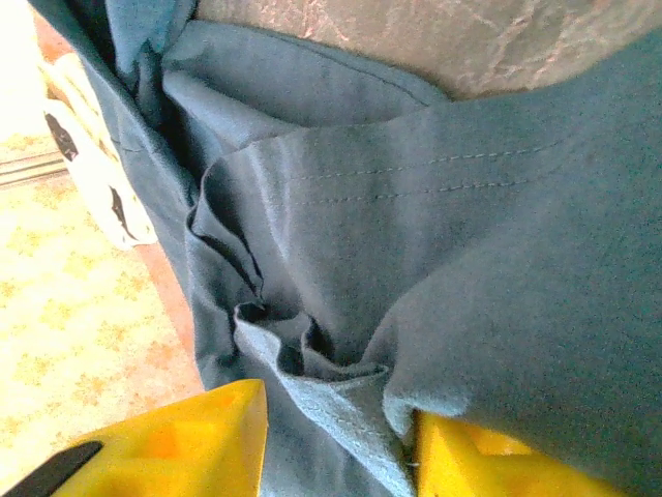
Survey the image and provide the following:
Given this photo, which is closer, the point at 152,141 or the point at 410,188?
the point at 410,188

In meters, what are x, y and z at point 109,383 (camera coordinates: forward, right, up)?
(0.708, -0.399, -0.244)

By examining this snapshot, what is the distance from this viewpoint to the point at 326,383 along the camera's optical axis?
9.5 cm

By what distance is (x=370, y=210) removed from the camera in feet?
0.340

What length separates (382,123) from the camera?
0.100 m

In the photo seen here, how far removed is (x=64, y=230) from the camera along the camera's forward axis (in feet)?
2.417

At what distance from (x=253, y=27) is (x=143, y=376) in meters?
0.742

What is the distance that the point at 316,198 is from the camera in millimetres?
110

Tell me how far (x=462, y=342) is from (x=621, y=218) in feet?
0.109

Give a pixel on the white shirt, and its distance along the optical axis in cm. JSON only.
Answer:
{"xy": [88, 166], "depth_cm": 49.4}

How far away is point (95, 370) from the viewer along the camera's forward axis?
70.4 centimetres

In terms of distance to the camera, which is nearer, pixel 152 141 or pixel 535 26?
pixel 535 26

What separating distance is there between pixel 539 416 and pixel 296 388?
5.8cm

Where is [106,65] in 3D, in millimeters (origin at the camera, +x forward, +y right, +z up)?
(200, -114, 89)

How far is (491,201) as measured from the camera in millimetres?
85

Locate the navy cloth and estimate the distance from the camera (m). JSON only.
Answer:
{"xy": [465, 238], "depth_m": 0.089}

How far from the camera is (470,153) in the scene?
0.087 meters

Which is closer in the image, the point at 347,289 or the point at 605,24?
the point at 605,24

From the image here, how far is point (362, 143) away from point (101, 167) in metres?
0.443
